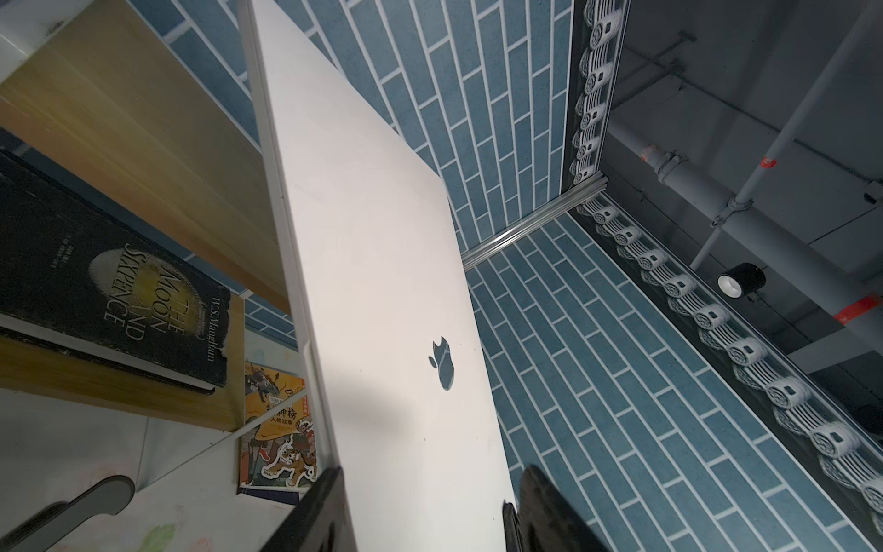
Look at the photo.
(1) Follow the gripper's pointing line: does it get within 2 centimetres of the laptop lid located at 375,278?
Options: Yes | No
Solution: No
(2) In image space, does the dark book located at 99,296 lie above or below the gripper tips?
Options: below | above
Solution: above
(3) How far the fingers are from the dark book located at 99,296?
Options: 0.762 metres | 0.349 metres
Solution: 0.349 metres
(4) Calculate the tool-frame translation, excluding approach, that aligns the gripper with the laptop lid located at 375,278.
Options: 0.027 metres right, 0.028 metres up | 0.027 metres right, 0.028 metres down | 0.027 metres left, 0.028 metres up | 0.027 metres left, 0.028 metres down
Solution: 0.027 metres left, 0.028 metres up
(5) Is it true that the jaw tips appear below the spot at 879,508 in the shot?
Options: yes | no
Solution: no
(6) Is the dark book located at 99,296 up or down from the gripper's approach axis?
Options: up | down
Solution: down
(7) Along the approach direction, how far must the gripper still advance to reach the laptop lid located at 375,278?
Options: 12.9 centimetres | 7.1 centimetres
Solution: 7.1 centimetres
